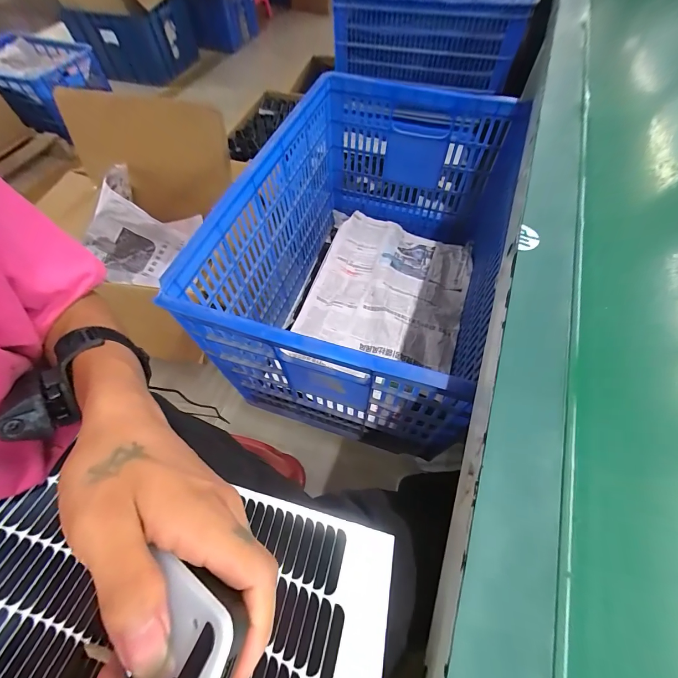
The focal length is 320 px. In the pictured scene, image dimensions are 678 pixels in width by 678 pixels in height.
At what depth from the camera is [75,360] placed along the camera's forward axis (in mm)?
236

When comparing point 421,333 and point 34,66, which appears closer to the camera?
point 421,333

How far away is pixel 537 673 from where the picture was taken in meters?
0.172

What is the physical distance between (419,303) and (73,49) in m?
2.201

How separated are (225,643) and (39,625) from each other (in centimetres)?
22.7

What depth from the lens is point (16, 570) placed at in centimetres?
24.5

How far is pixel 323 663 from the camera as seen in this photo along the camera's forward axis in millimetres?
190

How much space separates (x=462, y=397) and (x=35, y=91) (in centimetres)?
219.9

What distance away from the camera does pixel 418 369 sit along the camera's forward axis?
36.5 cm

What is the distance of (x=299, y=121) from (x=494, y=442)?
64.3 cm

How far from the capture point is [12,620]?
0.766 feet

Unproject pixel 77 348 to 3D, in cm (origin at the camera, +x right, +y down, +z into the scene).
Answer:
(-19.3, 0.7, 23.9)

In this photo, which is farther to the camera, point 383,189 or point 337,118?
point 383,189

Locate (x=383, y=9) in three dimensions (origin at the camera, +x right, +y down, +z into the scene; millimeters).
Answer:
(123, -908, 894)

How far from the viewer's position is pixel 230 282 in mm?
562

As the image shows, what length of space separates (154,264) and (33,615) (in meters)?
0.910

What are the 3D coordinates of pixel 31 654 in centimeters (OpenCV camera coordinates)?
(-21.8, 22.3, 23.0)

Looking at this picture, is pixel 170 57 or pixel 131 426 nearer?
pixel 131 426

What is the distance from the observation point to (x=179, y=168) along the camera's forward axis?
1113 mm

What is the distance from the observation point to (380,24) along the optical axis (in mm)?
978

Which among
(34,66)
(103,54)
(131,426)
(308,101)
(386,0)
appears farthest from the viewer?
(103,54)

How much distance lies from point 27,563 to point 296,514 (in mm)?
211

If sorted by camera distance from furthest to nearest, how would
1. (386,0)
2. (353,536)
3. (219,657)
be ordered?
(386,0)
(353,536)
(219,657)
